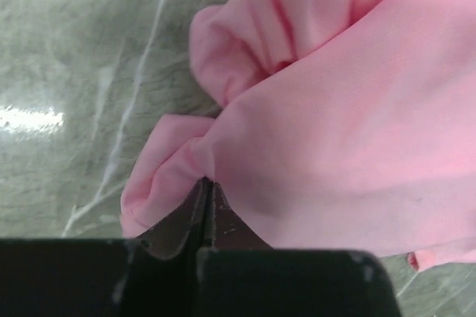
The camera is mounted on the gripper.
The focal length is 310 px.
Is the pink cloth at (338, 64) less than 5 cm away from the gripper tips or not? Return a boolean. False
